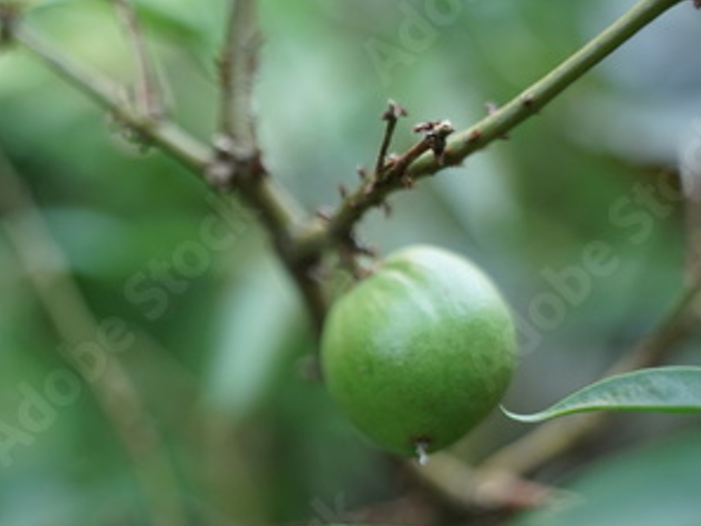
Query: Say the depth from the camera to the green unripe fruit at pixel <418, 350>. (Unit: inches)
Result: 11.1
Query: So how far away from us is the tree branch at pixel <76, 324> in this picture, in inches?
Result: 17.5
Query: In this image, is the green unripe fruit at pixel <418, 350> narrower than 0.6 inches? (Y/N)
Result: N.
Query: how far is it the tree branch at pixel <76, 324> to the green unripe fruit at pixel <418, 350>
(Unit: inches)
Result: 6.9
